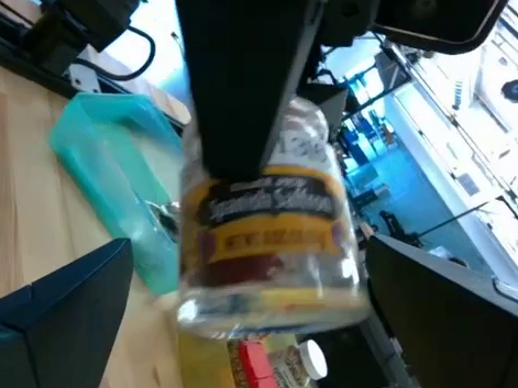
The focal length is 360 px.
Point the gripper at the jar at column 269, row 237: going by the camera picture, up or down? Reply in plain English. Head up to aim at the jar at column 269, row 237.
